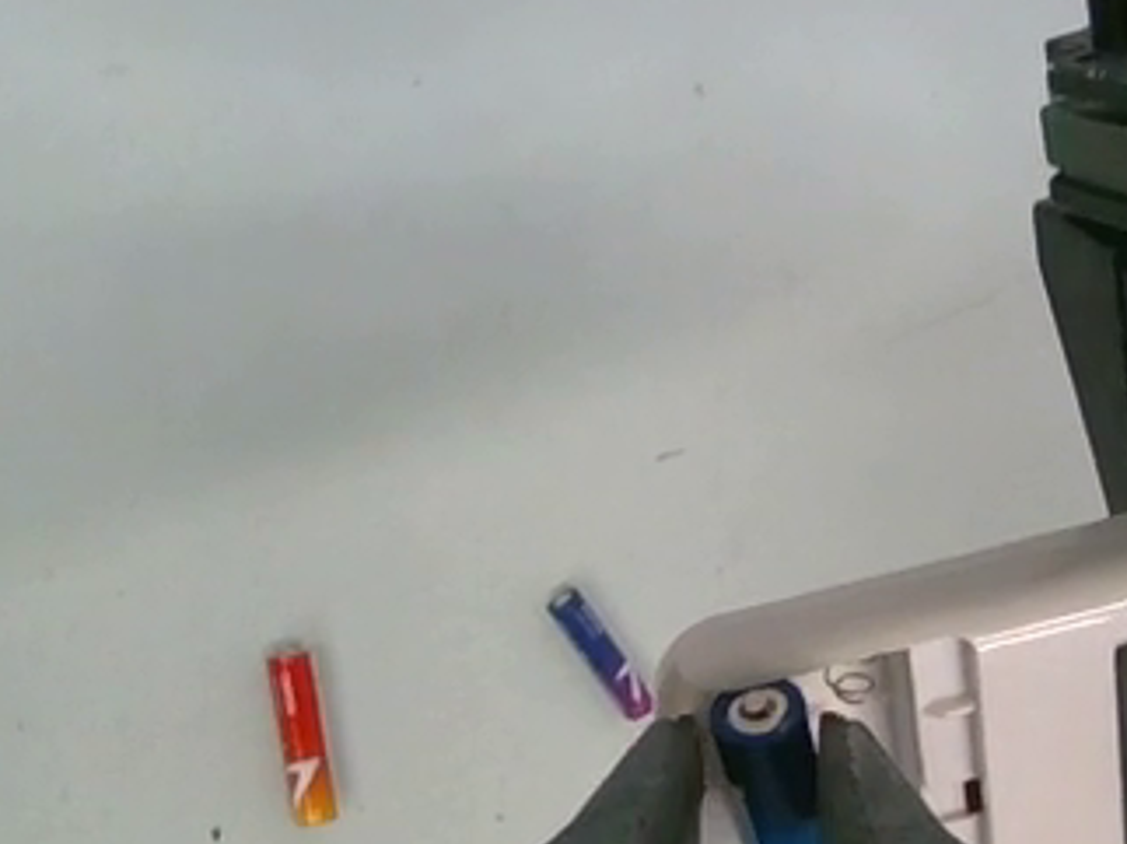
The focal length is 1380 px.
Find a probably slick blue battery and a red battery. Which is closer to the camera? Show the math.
Probably slick blue battery: pixel (764, 740), depth ≈ 14.6 cm
Red battery: pixel (313, 803), depth ≈ 35.2 cm
Compare the depths: 14.6 < 35.2
Closer: probably slick blue battery
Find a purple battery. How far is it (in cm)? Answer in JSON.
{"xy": [586, 628], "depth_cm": 40.2}
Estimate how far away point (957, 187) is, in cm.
51.4
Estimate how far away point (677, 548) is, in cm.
43.1
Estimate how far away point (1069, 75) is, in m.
0.148
